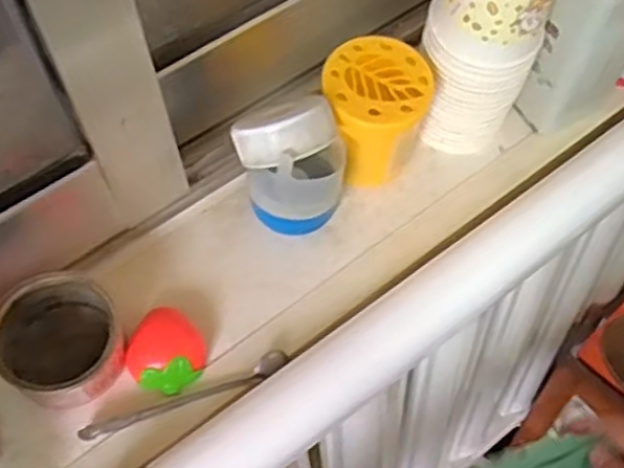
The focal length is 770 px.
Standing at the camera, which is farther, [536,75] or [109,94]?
[536,75]

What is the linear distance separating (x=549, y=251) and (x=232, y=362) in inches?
9.17

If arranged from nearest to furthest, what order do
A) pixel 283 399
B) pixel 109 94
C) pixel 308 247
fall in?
pixel 109 94, pixel 283 399, pixel 308 247

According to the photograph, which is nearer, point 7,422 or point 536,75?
point 7,422

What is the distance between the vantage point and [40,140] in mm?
528

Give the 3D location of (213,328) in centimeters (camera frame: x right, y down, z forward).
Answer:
(-5.9, 5.6, 46.0)

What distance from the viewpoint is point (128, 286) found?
46.1 cm

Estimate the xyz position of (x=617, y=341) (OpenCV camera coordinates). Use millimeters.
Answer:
(281, 99, 691)

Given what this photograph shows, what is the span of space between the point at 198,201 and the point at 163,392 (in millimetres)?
125

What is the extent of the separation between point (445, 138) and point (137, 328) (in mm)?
232

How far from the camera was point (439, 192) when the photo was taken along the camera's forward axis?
0.512 m

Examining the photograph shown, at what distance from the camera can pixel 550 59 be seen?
0.486 meters

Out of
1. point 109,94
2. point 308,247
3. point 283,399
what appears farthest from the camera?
point 308,247

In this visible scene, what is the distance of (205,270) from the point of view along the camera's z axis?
47.1 centimetres

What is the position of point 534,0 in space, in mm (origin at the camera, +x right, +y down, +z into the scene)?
(120, -125, 412)

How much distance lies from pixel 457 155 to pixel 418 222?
2.31 inches

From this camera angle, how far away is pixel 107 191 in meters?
0.443

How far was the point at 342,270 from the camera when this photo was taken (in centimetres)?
48.2

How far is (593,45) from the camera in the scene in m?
0.460

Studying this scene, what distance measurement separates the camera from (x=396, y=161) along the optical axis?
492 millimetres

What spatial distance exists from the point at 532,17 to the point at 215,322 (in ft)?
0.826

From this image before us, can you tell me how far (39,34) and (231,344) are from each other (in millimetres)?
202

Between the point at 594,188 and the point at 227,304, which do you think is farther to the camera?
the point at 594,188
